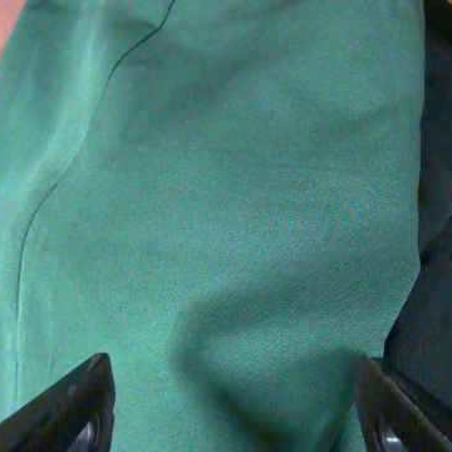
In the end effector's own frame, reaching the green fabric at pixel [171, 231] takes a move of 1.2 in left, 0.0 in up and 3.0 in forward.
